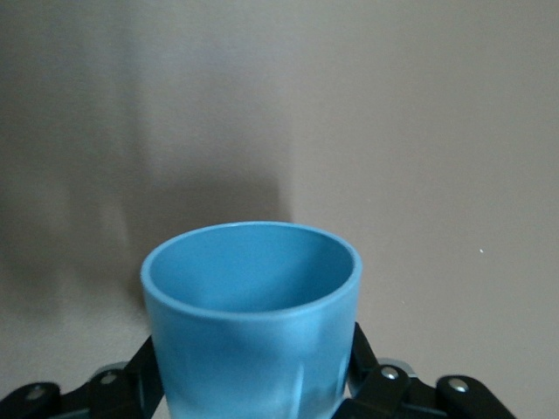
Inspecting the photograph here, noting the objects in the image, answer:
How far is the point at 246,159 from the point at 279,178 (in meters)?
0.02

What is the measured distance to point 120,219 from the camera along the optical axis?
0.16 metres

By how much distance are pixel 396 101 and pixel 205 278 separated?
0.15 metres

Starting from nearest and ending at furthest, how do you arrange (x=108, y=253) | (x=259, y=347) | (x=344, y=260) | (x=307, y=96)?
(x=259, y=347), (x=344, y=260), (x=108, y=253), (x=307, y=96)

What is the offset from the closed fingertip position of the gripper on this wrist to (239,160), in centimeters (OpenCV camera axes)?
(-1.1, -8.6, 1.3)

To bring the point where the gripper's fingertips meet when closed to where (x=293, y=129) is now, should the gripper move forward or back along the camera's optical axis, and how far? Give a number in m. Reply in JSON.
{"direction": "forward", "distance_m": 0.021}

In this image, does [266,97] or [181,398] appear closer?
[181,398]

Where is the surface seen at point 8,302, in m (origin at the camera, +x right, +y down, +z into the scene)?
(-0.120, 0.040, 0.147)

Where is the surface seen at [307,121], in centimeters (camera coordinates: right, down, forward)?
(1.4, -4.9, 18.7)

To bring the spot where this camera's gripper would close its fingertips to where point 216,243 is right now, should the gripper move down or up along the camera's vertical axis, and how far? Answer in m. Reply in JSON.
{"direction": "up", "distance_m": 0.045}

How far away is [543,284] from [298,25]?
284 millimetres

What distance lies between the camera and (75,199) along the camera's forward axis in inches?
5.96

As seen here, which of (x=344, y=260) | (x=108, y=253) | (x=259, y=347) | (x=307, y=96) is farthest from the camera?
(x=307, y=96)

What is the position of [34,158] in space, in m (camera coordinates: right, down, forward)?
(-0.106, -0.023, 0.144)

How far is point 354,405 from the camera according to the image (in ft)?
0.29

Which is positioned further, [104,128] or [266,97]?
[266,97]

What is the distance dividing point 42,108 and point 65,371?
121 mm

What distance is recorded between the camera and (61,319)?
0.16 meters

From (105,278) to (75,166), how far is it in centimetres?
5.4

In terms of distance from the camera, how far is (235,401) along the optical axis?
10.6 cm

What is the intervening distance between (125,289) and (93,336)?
27 mm

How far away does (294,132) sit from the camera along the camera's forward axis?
0.18 m

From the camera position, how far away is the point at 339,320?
11.2 cm

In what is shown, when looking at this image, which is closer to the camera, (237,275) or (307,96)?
(237,275)

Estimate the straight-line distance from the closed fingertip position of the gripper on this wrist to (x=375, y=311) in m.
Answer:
0.09

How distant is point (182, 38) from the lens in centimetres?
15.8

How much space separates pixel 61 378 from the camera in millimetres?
159
